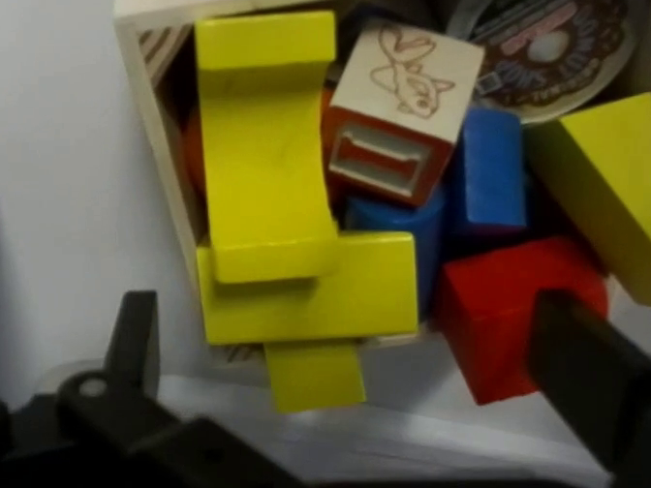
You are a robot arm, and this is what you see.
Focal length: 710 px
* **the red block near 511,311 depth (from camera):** 20.6 cm
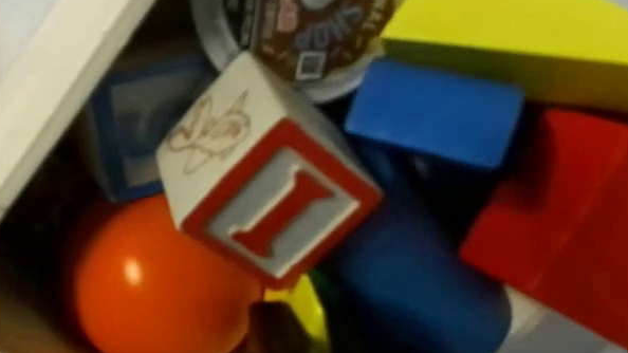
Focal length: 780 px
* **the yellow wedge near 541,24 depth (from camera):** 15.1 cm
